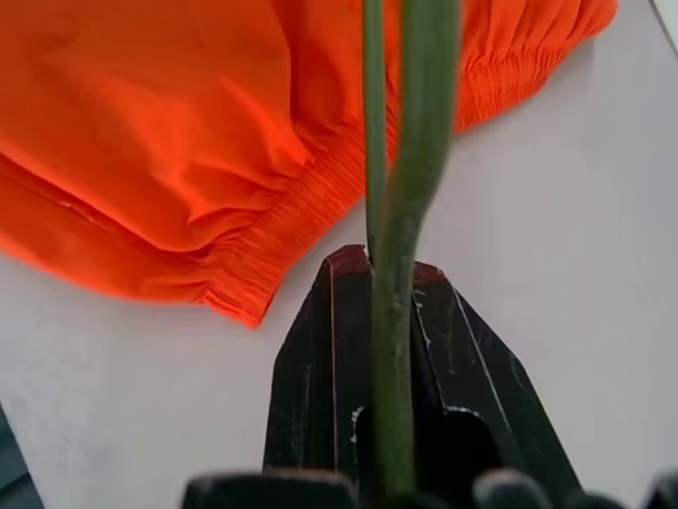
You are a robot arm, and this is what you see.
Prompt: Between the surface at (361, 356) and the surface at (157, 178), which is at greater depth?
Response: the surface at (157, 178)

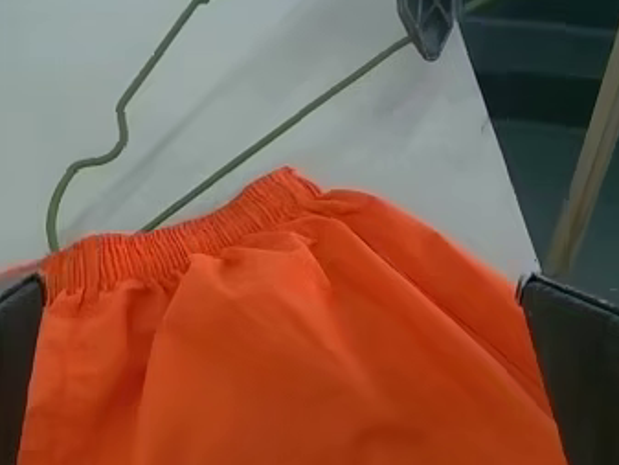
Prompt: Between the surface at (142, 442) and the surface at (8, 157), which is at greater depth?
Response: the surface at (8, 157)

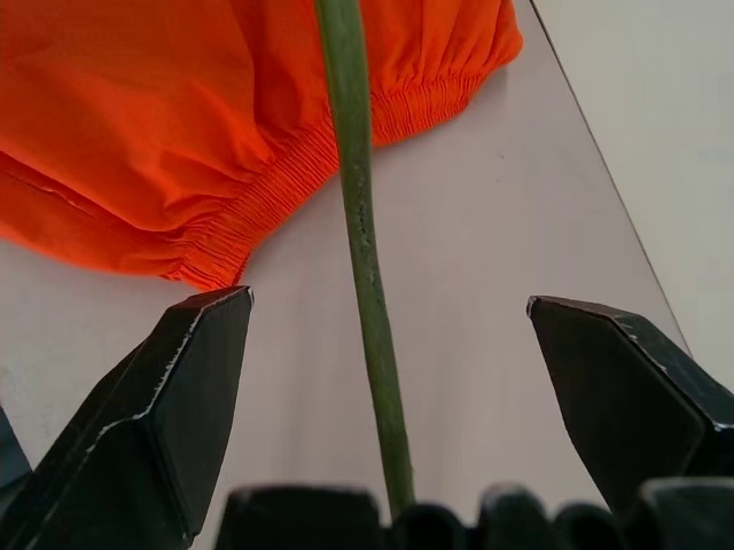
Prompt: Between the surface at (598, 442) and the surface at (276, 125), which is at greater depth?
Response: the surface at (276, 125)

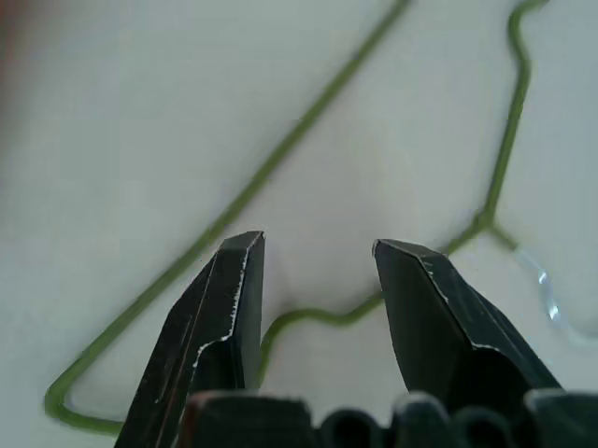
Prompt: Between the surface at (230, 180) and the surface at (218, 279), which is at greater depth?
Response: the surface at (230, 180)

